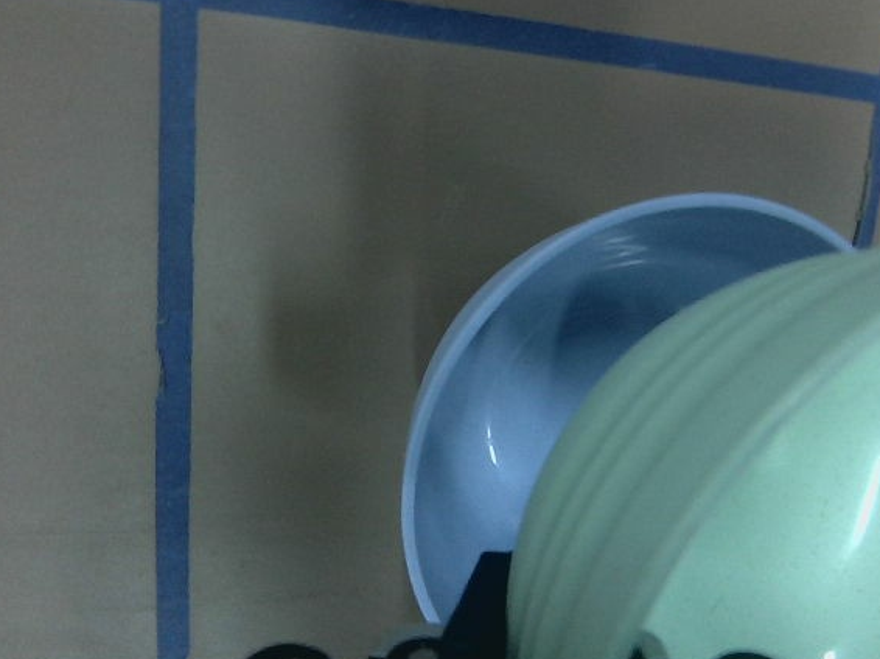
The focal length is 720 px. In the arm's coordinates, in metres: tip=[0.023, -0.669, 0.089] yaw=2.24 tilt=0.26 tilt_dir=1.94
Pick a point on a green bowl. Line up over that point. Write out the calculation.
Green bowl: pixel (765, 491)
Where the gripper would land: (452, 491)
Gap right in the picture: about 0.063 m
Gap up in the picture: about 0.017 m
Picture right, in the arm's axes = (cos(yaw), sin(yaw)) = (cos(2.24), sin(2.24)) = (-0.620, 0.784)
Picture up, in the arm's axes = (-sin(yaw), cos(yaw)) = (-0.784, -0.620)
Move = gap right * picture right + gap up * picture up = 0.063 * (-0.620, 0.784) + 0.017 * (-0.784, -0.620) = (-0.052, 0.039) m
Goal = tip + move = (0.023, -0.669) + (-0.052, 0.039) = (-0.029, -0.630) m
Distance to move = sqrt((-0.052)^2 + 0.039^2) = 0.065 m
Lined up before the move (within 0.02 m)? 0.065 >= 0.02, so no
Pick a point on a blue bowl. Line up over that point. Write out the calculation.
Blue bowl: pixel (504, 428)
Where the gripper would land: (452, 491)
Gap right in the picture: about 0.021 m
Gap up in the picture: about 0.014 m
Picture right, in the arm's axes = (cos(yaw), sin(yaw)) = (cos(2.24), sin(2.24)) = (-0.620, 0.784)
Picture up, in the arm's axes = (-sin(yaw), cos(yaw)) = (-0.784, -0.620)
Move = gap right * picture right + gap up * picture up = 0.021 * (-0.620, 0.784) + 0.014 * (-0.784, -0.620) = (-0.024, 0.008) m
Goal = tip + move = (0.023, -0.669) + (-0.024, 0.008) = (-0.001, -0.661) m
Distance to move = sqrt((-0.024)^2 + 0.008^2) = 0.025 m
Lined up before the move (within 0.02 m)? 0.025 >= 0.02, so no
